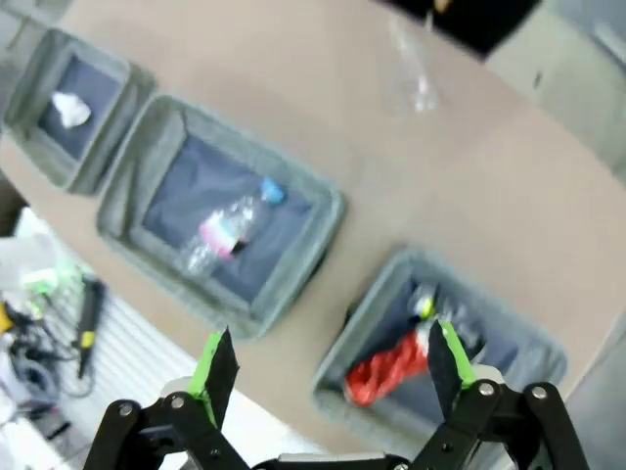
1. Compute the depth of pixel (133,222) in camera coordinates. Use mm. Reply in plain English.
The camera sees pixel (133,222) at a depth of 491 mm.
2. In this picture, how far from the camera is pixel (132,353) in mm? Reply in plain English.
The z-distance from the camera to pixel (132,353) is 675 mm.
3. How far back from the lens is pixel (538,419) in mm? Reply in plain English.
Pixel (538,419) sits 80 mm from the camera.
